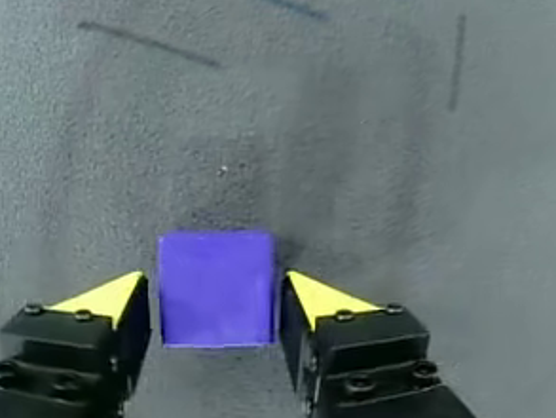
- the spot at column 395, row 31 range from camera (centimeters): 14.1
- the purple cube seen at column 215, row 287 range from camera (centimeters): 9.9
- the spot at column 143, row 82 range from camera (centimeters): 13.1
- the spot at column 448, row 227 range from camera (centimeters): 14.2
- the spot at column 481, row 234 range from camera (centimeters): 14.4
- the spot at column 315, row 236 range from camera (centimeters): 13.7
